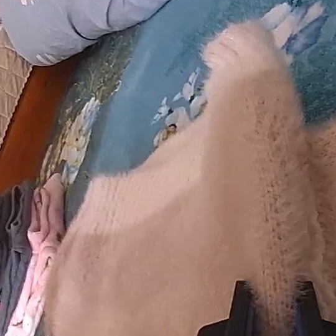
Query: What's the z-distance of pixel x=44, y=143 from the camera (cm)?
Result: approx. 109.4 centimeters
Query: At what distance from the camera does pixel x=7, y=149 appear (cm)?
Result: approx. 105.0 centimeters
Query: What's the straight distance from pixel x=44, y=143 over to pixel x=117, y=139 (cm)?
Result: approx. 62.7 centimeters
